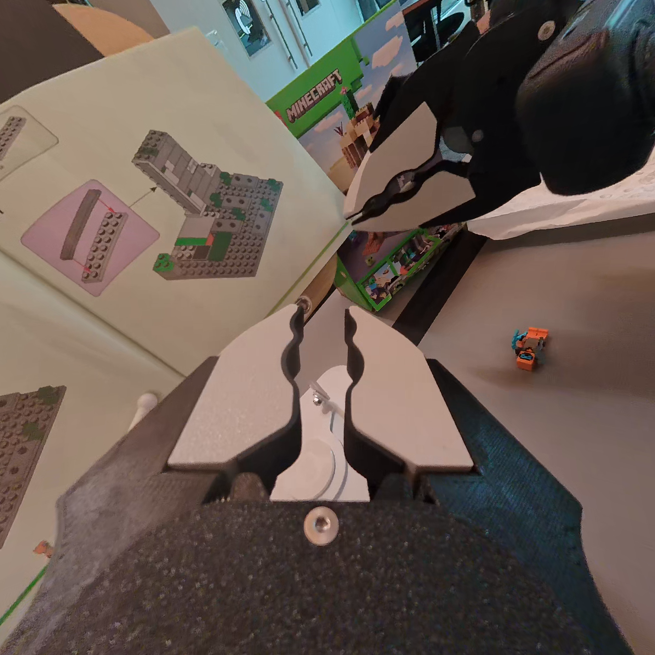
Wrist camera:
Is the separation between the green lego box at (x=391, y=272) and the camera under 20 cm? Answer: no
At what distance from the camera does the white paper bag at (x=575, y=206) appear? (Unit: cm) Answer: 31.7 cm
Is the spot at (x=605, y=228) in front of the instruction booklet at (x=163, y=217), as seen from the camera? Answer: no
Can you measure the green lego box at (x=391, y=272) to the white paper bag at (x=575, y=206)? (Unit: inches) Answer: 8.2 in
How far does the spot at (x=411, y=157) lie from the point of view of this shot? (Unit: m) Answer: 0.180 m
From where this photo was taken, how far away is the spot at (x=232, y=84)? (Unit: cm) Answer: 20.8 cm
